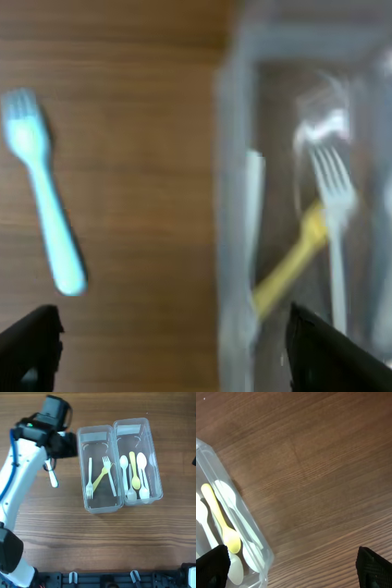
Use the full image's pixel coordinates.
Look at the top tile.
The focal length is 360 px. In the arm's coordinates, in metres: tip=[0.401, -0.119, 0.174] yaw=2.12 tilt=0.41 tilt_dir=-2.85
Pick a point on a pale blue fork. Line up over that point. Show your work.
Pale blue fork: pixel (45, 196)
Where the gripper would land: (149, 224)
Gap right in the image ≈ -0.079 m
Gap up in the image ≈ 0.022 m
Image right, in the arm's axes = (cos(yaw), sin(yaw)) = (cos(2.12), sin(2.12)) = (-0.522, 0.853)
Image up, in the arm's axes = (-sin(yaw), cos(yaw)) = (-0.853, -0.522)
Move = gap right × image right + gap up × image up = -0.079 × (-0.522, 0.853) + 0.022 × (-0.853, -0.522) = (0.022, -0.079) m
New position = tip + move = (0.401, -0.119) + (0.022, -0.079) = (0.423, -0.198) m
Length of the move = √(0.022² + (-0.079)²) = 0.082 m
Lined up before the move (within 0.02 m)? 0.082 ≥ 0.02, so no
